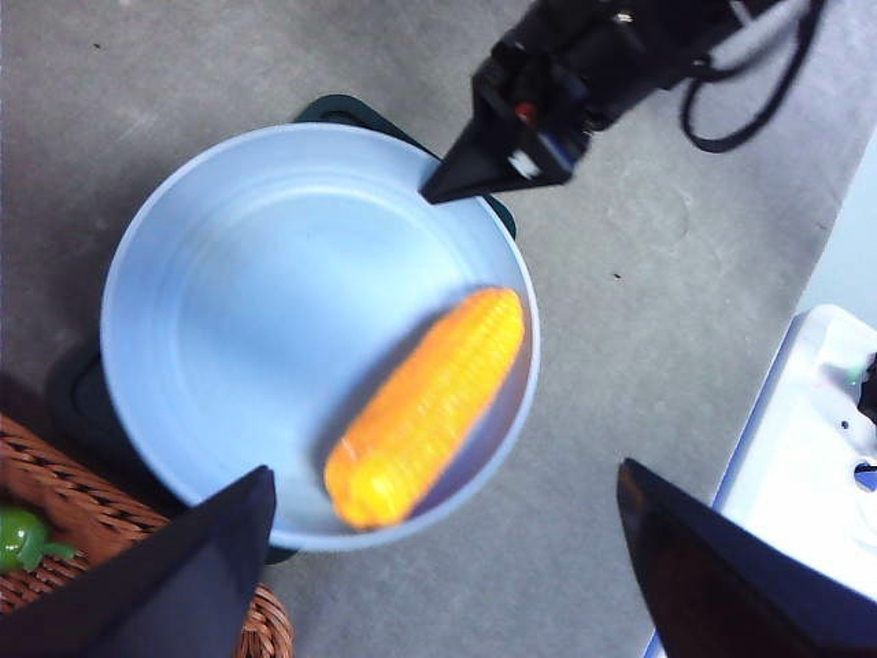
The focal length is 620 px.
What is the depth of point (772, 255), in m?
0.477
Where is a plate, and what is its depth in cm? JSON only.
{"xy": [261, 315], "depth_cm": 33.7}
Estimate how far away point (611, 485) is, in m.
0.398
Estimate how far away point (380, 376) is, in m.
0.348
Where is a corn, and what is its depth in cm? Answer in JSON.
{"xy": [426, 407], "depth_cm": 30.6}
